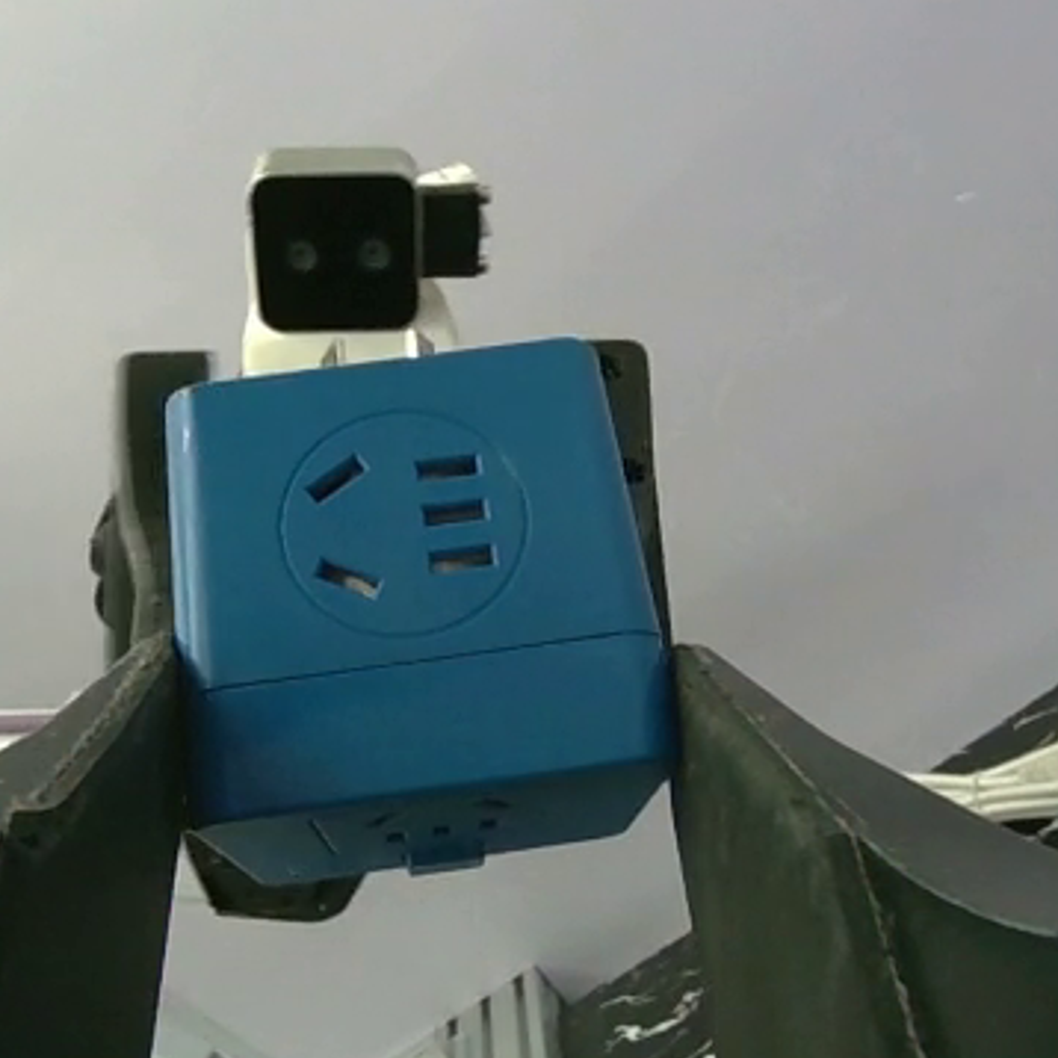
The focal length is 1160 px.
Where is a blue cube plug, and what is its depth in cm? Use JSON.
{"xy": [418, 622], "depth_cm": 13.7}
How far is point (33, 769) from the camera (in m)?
0.101
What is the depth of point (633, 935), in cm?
82.7
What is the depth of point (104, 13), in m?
0.710
